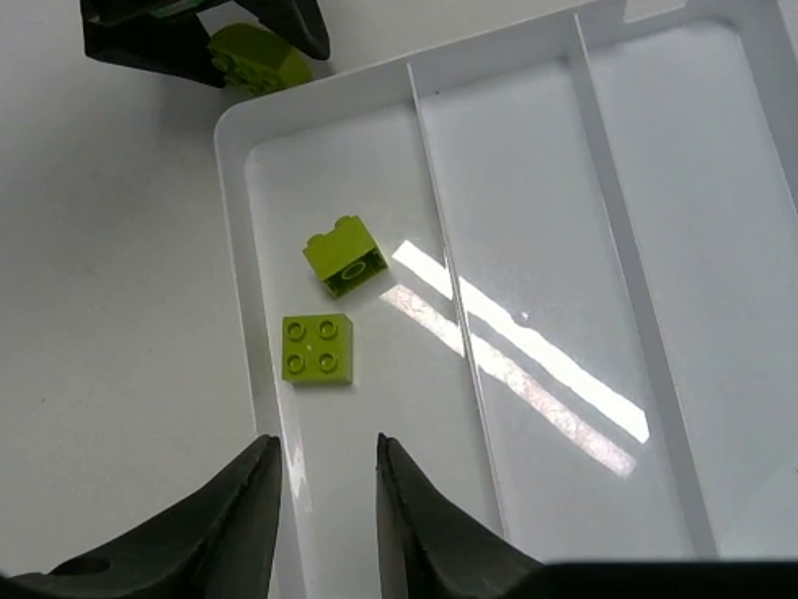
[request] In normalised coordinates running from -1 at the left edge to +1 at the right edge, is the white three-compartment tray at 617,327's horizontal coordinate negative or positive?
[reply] positive
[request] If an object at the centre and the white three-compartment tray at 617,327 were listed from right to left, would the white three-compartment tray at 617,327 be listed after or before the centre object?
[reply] before
